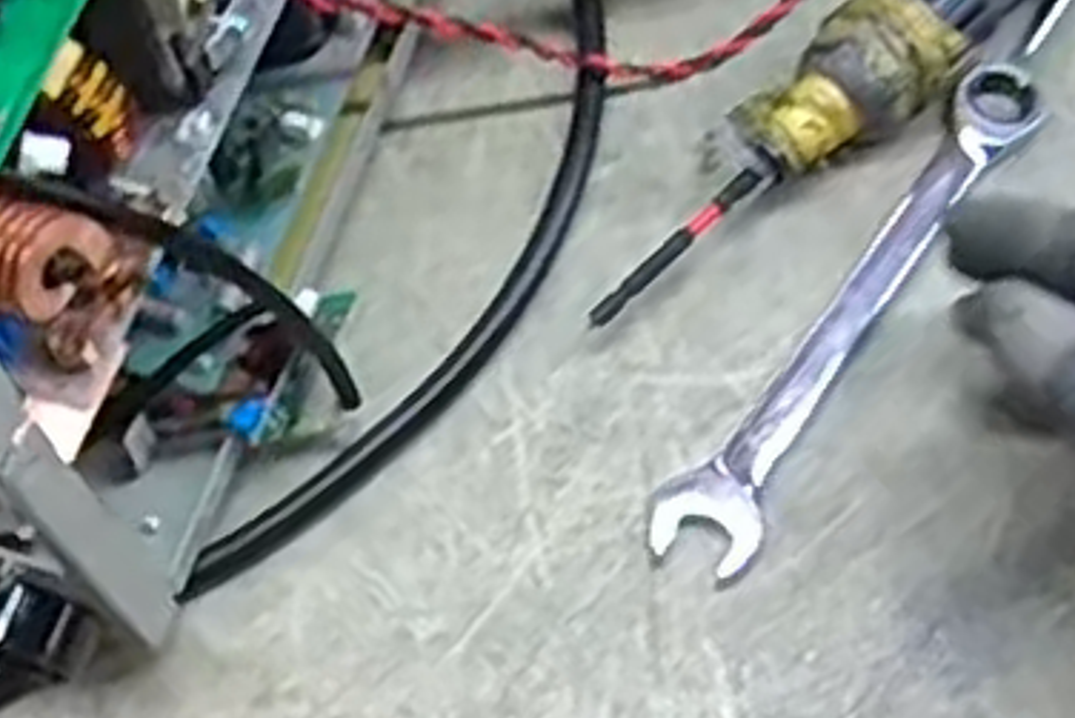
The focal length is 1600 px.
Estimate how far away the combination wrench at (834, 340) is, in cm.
52.0
